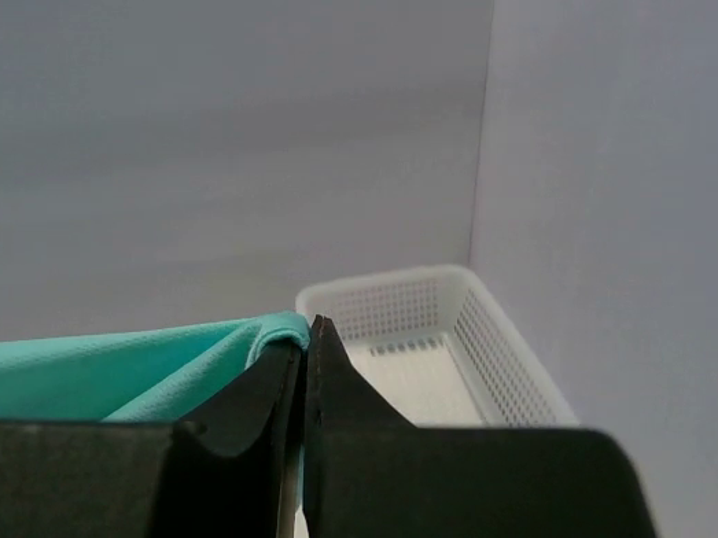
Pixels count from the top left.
The point at column 278, row 131 appears at a camera distance of 25.5 inches.
Looking at the point at column 236, row 176 and the point at column 677, row 165, the one further back is the point at column 236, row 176.
The actual distance between the point at column 236, row 176 and the point at column 87, row 55 is close to 8.2 inches.
The range from the camera to the point at column 563, row 324 is 22.6 inches.
The camera sees the point at column 87, row 55 at a depth of 21.9 inches.
Of the point at column 187, row 62 and the point at column 201, row 235, the camera is closer to the point at column 187, row 62.
The straight-line distance between the point at column 187, row 62 and the point at column 278, row 131 is 5.0 inches.
